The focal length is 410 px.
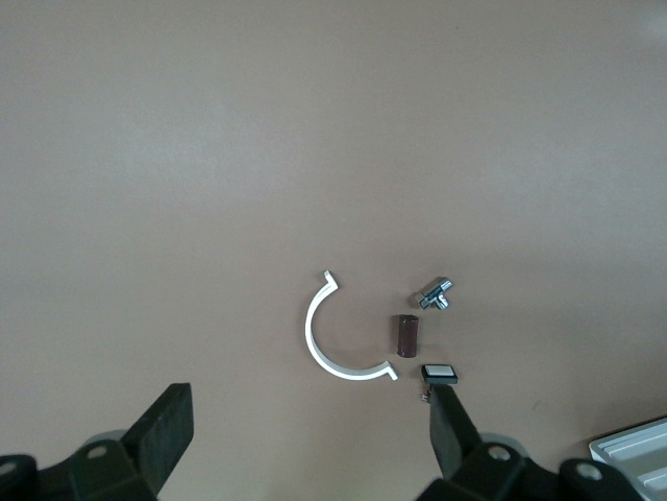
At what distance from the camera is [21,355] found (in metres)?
0.632

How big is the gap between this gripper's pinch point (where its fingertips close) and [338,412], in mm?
529

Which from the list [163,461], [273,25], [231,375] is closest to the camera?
[163,461]

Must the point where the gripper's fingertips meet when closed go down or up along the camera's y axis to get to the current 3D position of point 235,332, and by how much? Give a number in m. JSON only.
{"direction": "down", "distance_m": 0.059}

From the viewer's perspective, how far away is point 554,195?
24.18 inches

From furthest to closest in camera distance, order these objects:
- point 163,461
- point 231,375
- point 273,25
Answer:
point 231,375, point 273,25, point 163,461

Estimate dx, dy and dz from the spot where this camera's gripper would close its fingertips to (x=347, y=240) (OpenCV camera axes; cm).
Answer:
(2.7, -8.4, 45.3)

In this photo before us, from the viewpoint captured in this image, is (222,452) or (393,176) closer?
(393,176)

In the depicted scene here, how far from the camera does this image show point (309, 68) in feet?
1.908

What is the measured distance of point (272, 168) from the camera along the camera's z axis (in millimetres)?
600

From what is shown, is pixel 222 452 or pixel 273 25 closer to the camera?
pixel 273 25

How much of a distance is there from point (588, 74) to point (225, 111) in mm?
536

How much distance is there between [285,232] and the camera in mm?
613

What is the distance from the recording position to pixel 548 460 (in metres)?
0.676

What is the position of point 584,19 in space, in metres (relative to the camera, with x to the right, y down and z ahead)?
(0.358, -0.341, 0.580)

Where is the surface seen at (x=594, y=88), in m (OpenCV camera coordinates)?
(0.382, -0.247, 0.593)

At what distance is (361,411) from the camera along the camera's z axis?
656 millimetres

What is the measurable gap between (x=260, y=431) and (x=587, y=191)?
2.102ft

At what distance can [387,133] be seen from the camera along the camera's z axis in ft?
1.956

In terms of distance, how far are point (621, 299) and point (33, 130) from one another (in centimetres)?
93.4

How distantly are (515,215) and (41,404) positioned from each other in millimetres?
808

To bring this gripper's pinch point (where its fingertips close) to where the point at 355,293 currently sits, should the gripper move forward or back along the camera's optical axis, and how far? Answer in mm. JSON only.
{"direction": "forward", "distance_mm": 464}

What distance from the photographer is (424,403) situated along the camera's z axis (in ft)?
2.153

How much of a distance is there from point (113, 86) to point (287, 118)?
10.04 inches

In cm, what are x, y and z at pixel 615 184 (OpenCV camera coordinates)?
(42.7, -10.8, 61.4)

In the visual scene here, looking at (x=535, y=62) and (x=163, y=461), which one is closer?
(x=163, y=461)

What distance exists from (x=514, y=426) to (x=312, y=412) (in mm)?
336
